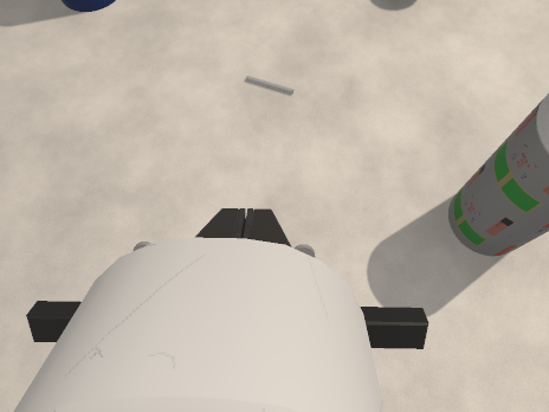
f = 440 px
Question: Report the depth value at point (514,243). (Unit: cm) No need to be exact.
Answer: approximately 27 centimeters

Question: Work out which of point (6,79) and point (482,289) is closer to the camera.
Answer: point (482,289)

Question: In terms of distance to the camera, which is greater: point (542,362) or point (459,171)?
Answer: point (459,171)

Question: Please tell me the depth of point (46,216) as seen from the camera. (Unit: cm) No need to be exact.
Answer: approximately 33 centimeters

Question: Tell me the distance from the viewpoint to point (333,118). (Unit: cm) No need to be exact.
Answer: approximately 35 centimeters

Question: How far do you reckon point (514,243) is from point (482,289)? (Unit: cm) No need to be exact.
Answer: approximately 4 centimeters

